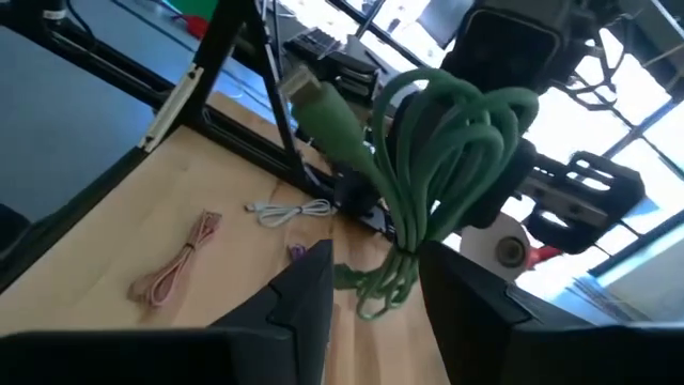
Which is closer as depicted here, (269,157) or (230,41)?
(230,41)

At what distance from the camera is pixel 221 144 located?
24.24 inches

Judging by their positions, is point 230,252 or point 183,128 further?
point 183,128

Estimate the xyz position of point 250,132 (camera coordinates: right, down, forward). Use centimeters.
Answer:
(-19.2, -11.8, 67.6)

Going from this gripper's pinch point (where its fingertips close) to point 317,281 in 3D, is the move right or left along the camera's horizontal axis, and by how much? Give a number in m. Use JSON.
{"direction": "left", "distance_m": 0.017}

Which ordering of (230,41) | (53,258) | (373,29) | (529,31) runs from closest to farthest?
(529,31)
(53,258)
(230,41)
(373,29)

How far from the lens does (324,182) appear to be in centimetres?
70.0

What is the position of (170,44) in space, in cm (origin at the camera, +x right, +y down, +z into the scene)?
(-132.4, -109.8, 254.3)

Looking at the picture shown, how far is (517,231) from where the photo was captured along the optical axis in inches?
23.59

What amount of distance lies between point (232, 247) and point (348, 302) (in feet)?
0.629

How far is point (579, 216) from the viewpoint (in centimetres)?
18.7

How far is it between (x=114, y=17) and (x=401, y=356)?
9.439 feet

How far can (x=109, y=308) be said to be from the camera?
326mm

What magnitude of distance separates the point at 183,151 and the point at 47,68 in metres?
1.742

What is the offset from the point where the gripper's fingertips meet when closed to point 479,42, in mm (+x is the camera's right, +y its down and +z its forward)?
(55, -95, 65)

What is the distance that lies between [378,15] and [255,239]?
10.717ft

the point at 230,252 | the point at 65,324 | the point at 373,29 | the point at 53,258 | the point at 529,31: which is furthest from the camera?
the point at 373,29

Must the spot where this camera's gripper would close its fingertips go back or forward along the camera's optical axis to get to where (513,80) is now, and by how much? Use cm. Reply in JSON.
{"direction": "forward", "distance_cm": 7.2}

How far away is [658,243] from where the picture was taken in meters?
3.777

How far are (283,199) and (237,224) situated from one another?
124mm

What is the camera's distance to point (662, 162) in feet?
12.036

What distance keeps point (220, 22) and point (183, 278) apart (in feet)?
1.187

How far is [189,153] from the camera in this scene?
551mm

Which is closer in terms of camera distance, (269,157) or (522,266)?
(522,266)

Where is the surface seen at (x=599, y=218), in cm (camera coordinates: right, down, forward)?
(13.2, 1.4, 18.1)

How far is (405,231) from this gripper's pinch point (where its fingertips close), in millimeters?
24

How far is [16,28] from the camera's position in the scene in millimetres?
509
